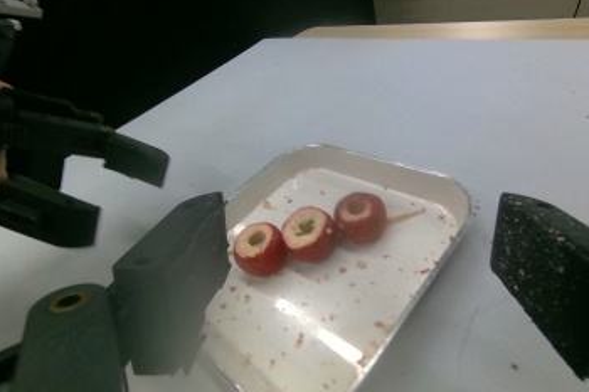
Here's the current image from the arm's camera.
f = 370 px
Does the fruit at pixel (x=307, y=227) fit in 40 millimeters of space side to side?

Yes

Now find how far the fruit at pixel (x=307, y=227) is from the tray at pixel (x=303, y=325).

52 millimeters

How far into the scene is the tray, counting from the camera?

179 millimeters

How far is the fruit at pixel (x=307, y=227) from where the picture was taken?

204 millimeters

